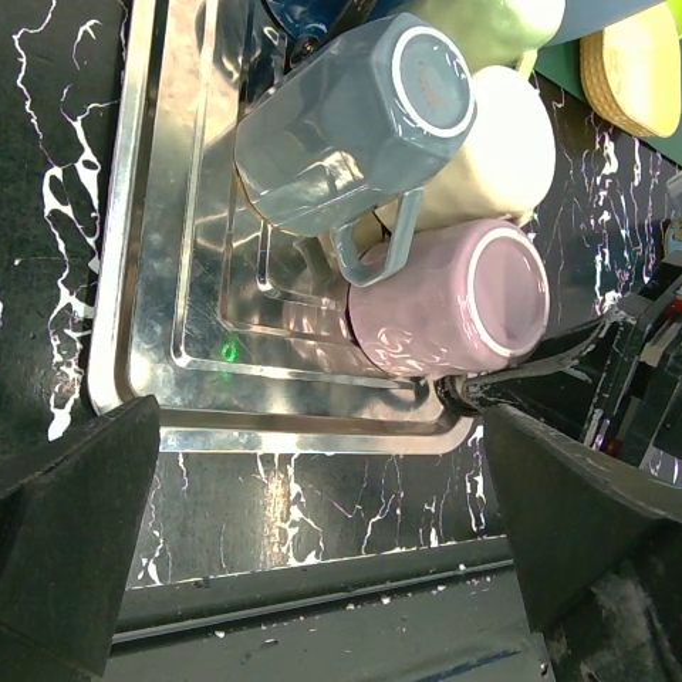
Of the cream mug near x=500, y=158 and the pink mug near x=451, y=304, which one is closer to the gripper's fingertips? The pink mug
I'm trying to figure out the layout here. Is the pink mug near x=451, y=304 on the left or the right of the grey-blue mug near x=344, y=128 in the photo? Right
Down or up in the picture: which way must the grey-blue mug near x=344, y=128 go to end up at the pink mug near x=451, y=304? Down
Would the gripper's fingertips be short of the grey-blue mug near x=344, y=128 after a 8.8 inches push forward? No
